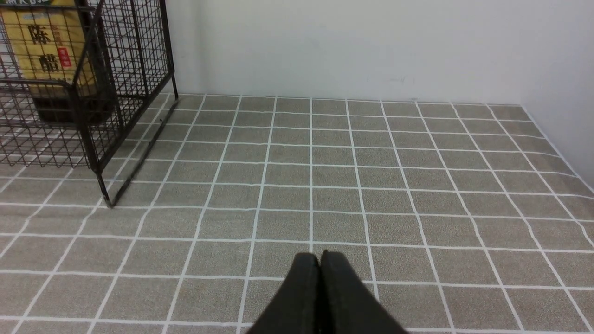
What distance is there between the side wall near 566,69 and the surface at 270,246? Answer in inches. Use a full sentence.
distance from the side wall near 566,69 to the surface at 270,246 is roughly 18.5 inches
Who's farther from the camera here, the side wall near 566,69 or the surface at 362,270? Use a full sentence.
Looking at the side wall near 566,69 and the surface at 362,270, the one further back is the side wall near 566,69.
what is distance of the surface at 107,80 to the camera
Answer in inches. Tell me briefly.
The surface at 107,80 sits 15.2 inches from the camera.
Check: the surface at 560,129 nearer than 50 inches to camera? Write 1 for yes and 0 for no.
1
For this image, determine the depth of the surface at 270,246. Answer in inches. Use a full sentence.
In camera coordinates, the surface at 270,246 has a depth of 13.6 inches.
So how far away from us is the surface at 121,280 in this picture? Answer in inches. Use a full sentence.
Along the camera's viewing axis, the surface at 121,280 is 12.2 inches out.
